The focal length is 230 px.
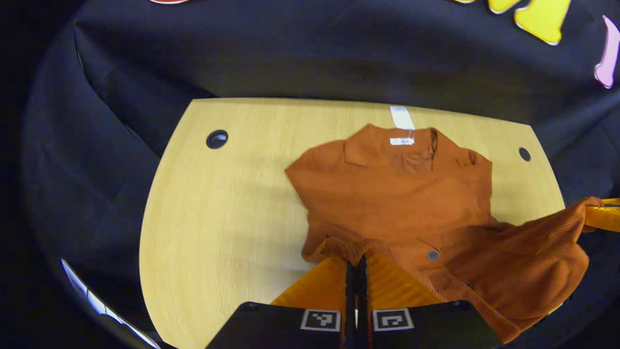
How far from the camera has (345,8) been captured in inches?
9.19

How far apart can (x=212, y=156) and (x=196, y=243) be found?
226mm

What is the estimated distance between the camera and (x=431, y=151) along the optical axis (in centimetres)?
44.4

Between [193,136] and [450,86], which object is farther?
[193,136]

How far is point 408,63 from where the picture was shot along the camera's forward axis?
1.100 feet

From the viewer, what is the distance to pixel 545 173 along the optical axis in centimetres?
39.9

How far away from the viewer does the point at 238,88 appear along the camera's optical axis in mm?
492

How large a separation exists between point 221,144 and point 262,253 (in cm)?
29.6

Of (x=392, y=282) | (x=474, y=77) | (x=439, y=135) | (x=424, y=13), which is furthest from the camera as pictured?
(x=439, y=135)

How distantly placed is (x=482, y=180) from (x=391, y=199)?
24.5cm

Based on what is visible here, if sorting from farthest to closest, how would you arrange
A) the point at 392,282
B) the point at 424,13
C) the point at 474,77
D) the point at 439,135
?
1. the point at 439,135
2. the point at 474,77
3. the point at 424,13
4. the point at 392,282

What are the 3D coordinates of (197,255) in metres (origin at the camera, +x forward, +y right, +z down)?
(0.394, -0.245, 0.190)

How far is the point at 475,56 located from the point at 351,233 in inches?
17.62

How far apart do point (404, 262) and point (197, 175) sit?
0.48 metres

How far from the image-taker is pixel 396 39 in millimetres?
278

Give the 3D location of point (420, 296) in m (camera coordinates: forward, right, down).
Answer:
(0.081, 0.048, 0.068)

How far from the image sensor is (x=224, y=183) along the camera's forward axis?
46.2cm

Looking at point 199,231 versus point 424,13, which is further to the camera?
point 199,231

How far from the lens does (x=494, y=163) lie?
16.92 inches

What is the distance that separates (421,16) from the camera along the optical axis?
21.7 centimetres

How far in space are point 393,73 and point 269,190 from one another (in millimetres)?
367

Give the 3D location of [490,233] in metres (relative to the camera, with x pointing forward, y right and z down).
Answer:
(0.337, 0.371, 0.156)
